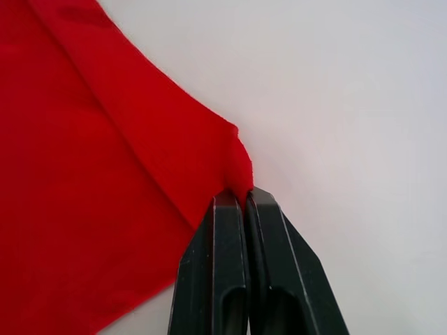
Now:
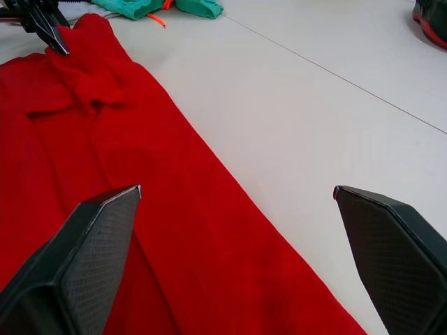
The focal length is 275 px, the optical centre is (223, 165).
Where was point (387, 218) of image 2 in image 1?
on the gripper
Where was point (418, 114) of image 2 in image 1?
out of view
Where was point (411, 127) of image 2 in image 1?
out of view
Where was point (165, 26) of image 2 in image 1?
out of view
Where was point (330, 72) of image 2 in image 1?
out of view
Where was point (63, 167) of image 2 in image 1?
out of view
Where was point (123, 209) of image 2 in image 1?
on the gripper
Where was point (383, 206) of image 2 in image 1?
on the gripper
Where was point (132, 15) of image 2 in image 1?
out of view
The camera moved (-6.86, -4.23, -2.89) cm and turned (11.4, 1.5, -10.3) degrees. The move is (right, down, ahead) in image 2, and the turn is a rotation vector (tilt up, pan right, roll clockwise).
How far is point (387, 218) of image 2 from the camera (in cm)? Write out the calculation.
In image 1: it moves with the camera, so can't triangulate
Estimated depth ≈ 7.0 cm
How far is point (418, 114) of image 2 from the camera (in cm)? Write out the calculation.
In image 1: out of view, so can't triangulate
Estimated depth ≈ 27.2 cm
